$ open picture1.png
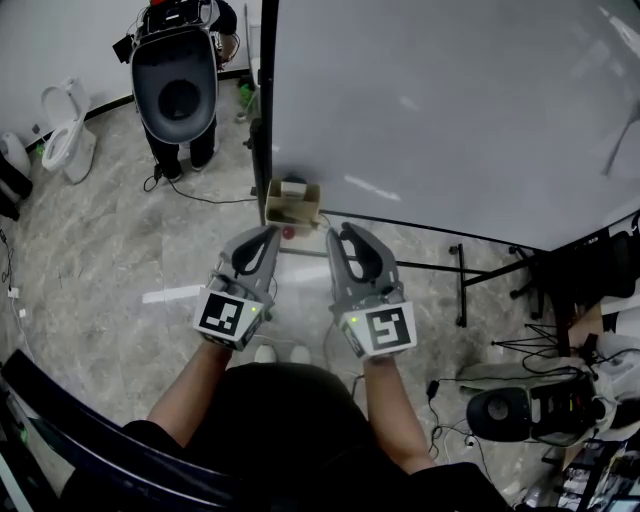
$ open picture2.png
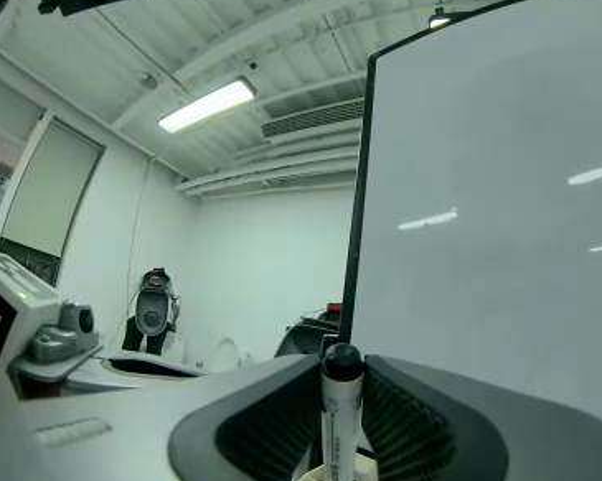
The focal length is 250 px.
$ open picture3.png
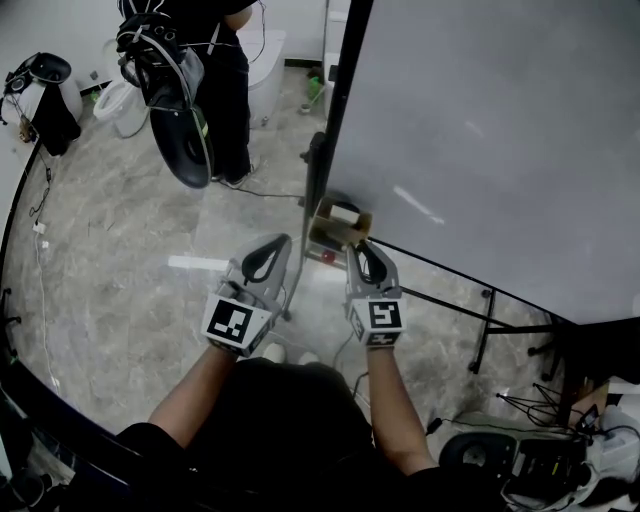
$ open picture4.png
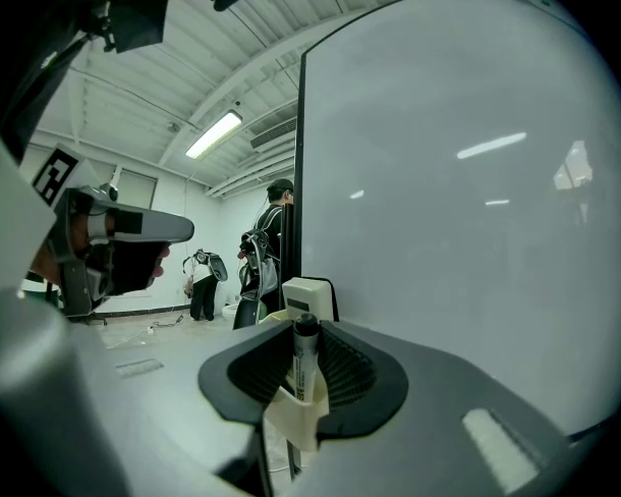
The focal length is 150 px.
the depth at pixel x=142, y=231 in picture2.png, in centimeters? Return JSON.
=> {"answer_cm": 340}
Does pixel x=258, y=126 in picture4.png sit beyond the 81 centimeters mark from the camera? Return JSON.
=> {"answer": true}
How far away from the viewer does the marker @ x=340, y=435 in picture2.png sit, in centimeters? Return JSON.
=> {"answer_cm": 10}
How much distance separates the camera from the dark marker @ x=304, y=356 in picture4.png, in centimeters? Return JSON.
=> {"answer_cm": 10}
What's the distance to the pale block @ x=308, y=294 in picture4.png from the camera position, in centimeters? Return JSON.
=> {"answer_cm": 14}
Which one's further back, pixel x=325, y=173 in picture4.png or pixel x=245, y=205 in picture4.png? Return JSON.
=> {"answer": "pixel x=245, y=205 in picture4.png"}
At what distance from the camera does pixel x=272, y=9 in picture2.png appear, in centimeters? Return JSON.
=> {"answer_cm": 124}
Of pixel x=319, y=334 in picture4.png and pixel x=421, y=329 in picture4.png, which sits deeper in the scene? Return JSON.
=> {"answer": "pixel x=421, y=329 in picture4.png"}
